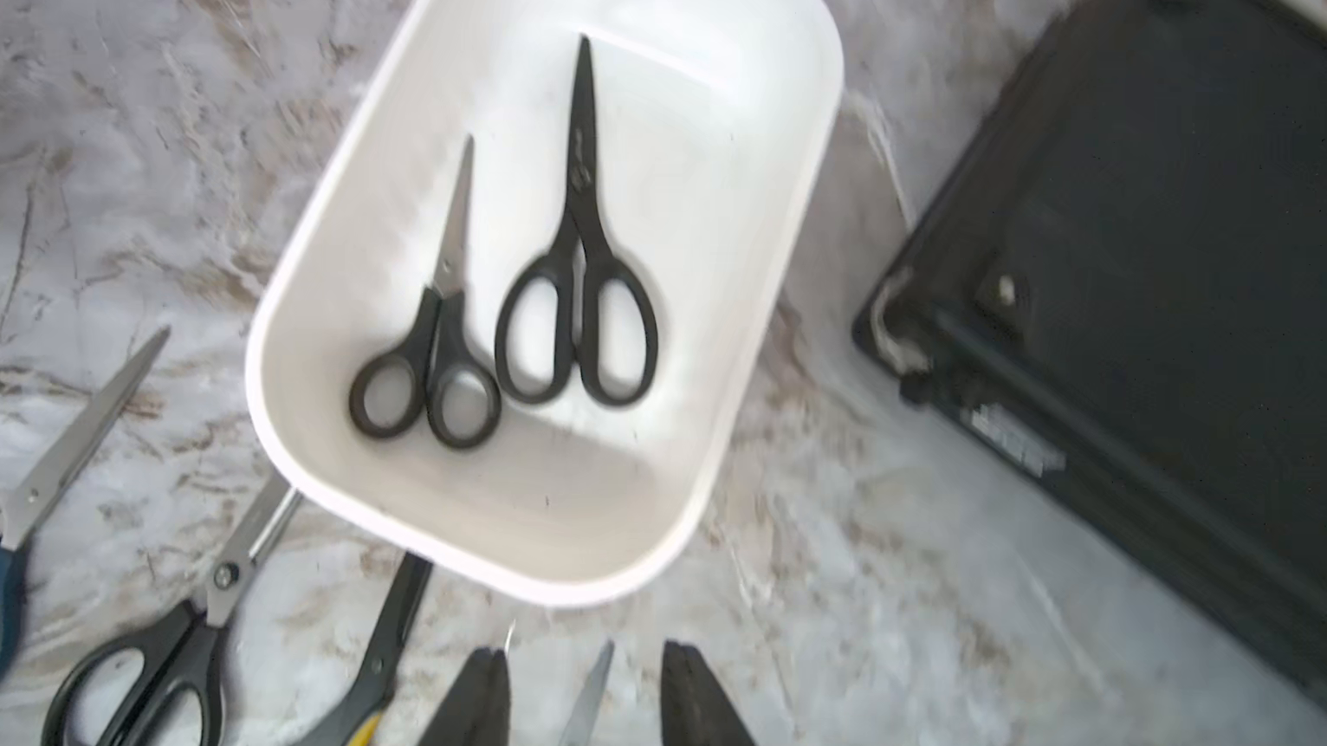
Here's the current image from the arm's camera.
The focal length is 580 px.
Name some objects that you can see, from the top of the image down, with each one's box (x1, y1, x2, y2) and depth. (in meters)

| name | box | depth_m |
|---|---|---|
| black scissors | [495, 36, 658, 407] | 0.273 |
| black scissors | [348, 136, 501, 450] | 0.262 |

